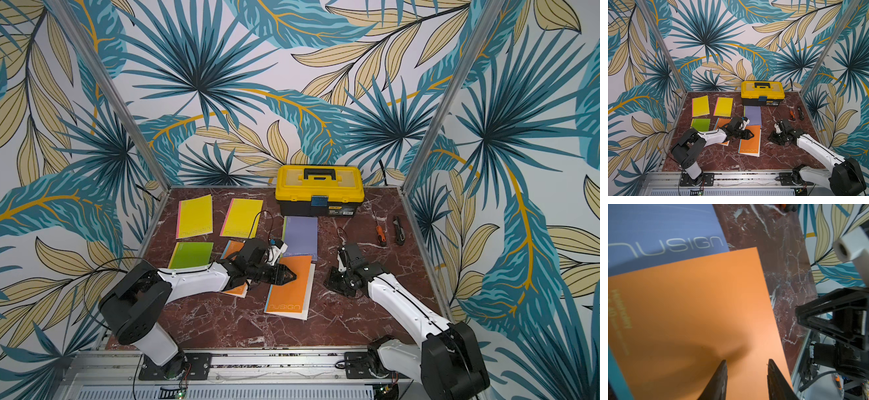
Operator: How much distance separates the camera from the cover near column 685, row 309? Reply in plain English.
Robot: The depth at the cover near column 685, row 309 is 3.9 inches.
Operator: Tell me the distance between the camera and point column 770, row 266. Reply in plain English.
Robot: The camera is separated from point column 770, row 266 by 10.1 inches.
Operator: Measured from the camera, is point column 774, row 257 farther than point column 713, row 296?
Robot: yep
Operator: Need depth of point column 627, row 283 from the camera. Reply in plain English.
Robot: Measured from the camera, point column 627, row 283 is 3.4 inches away.
Operator: Which one is more distant from the lens: point column 661, row 228 or point column 833, row 230? Reply in plain English.
Robot: Looking at point column 661, row 228 and point column 833, row 230, the one further back is point column 833, row 230.
Operator: Are the camera and point column 747, row 272 less than 10 inches apart?
Robot: yep
